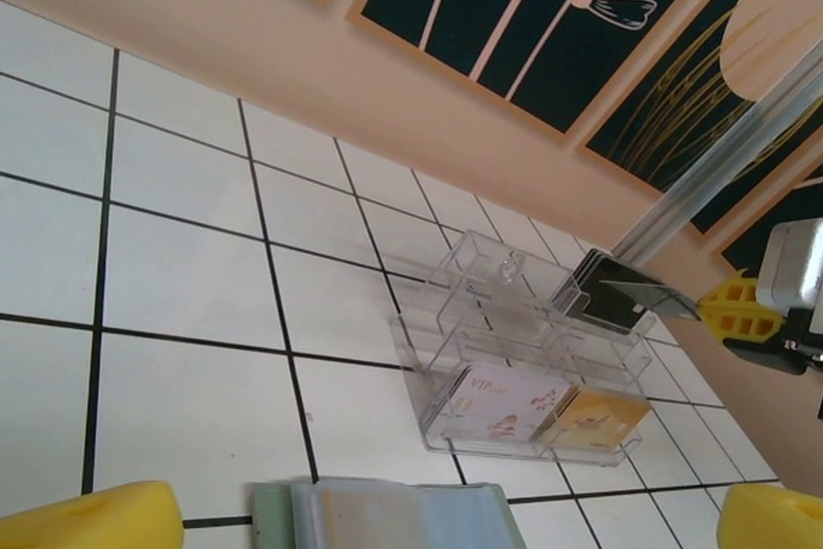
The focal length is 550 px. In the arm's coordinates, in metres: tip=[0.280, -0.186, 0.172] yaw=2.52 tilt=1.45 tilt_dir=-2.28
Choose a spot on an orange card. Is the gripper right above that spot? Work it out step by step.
Orange card: pixel (601, 421)
Spot straight below the gripper: below the picture
Offset right in the picture ≈ 0.228 m
Offset up in the picture ≈ 0.237 m
Picture right, in the arm's axes = (cos(yaw), sin(yaw)) = (cos(2.52), sin(2.52)) = (-0.813, 0.582)
Picture up, in the arm's axes = (-sin(yaw), cos(yaw)) = (-0.582, -0.813)
Move = offset right * picture right + offset up * picture up = 0.228 * (-0.813, 0.582) + 0.237 * (-0.582, -0.813) = (-0.323, -0.060) m
Goal = tip + move = (0.280, -0.186) + (-0.323, -0.060) = (-0.043, -0.246) m
Distance to move = sqrt((-0.323)^2 + (-0.060)^2) = 0.329 m
Lined up (within 0.02 m)? 0.329 >= 0.02, so no
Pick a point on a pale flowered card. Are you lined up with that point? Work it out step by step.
Pale flowered card: pixel (487, 396)
Spot straight below the gripper: below the picture
Offset right in the picture ≈ 0.113 m
Offset up in the picture ≈ 0.193 m
Picture right, in the arm's axes = (cos(yaw), sin(yaw)) = (cos(2.52), sin(2.52)) = (-0.813, 0.582)
Picture up, in the arm's axes = (-sin(yaw), cos(yaw)) = (-0.582, -0.813)
Move = offset right * picture right + offset up * picture up = 0.113 * (-0.813, 0.582) + 0.193 * (-0.582, -0.813) = (-0.204, -0.091) m
Goal = tip + move = (0.280, -0.186) + (-0.204, -0.091) = (0.076, -0.277) m
Distance to move = sqrt((-0.204)^2 + (-0.091)^2) = 0.223 m
Lined up (within 0.02 m)? 0.223 >= 0.02, so no
